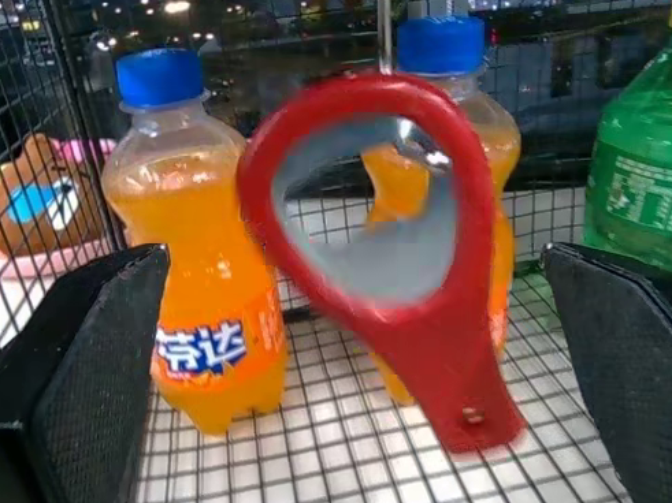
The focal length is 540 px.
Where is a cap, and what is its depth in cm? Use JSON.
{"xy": [435, 44], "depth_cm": 18.9}
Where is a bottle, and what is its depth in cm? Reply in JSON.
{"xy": [170, 172], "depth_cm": 19.4}
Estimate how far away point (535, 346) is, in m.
0.271
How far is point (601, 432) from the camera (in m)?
0.084
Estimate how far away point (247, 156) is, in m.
0.096
